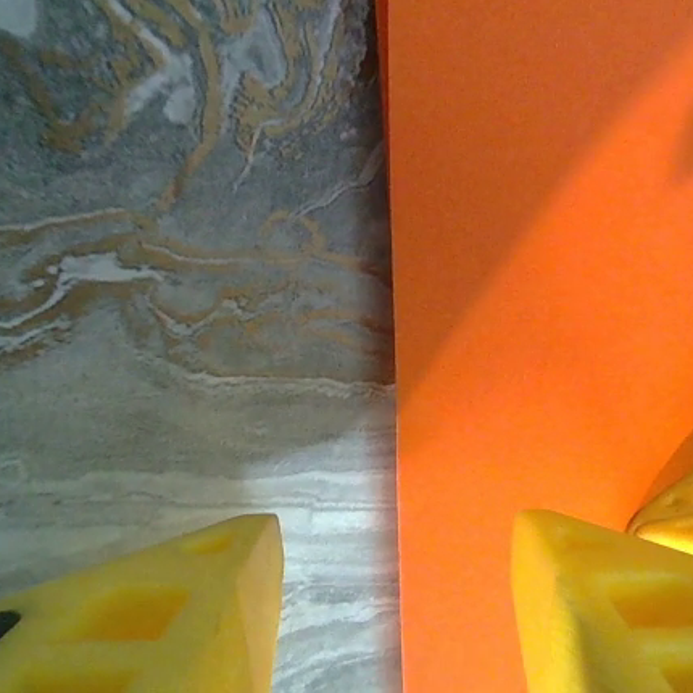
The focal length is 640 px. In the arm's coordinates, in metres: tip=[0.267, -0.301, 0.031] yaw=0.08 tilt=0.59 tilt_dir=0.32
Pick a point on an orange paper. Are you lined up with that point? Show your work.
Orange paper: pixel (580, 71)
Spot straight below the gripper: (340, 492)
Error right in the picture ≈ 0.044 m
Error up in the picture ≈ 0.067 m
Picture right, in the arm's axes = (cos(yaw), sin(yaw)) = (cos(0.08), sin(0.08)) = (0.997, 0.080)
Picture up, in the arm's axes = (-sin(yaw), cos(yaw)) = (-0.080, 0.997)
Move = error right * picture right + error up * picture up = 0.044 * (0.997, 0.080) + 0.067 * (-0.080, 0.997) = (0.039, 0.070) m
New position = tip + move = (0.267, -0.301) + (0.039, 0.070) = (0.306, -0.231) m
Distance to move = sqrt(0.039^2 + 0.070^2) = 0.080 m
Lined up (within 0.02 m)? 0.080 >= 0.02, so no
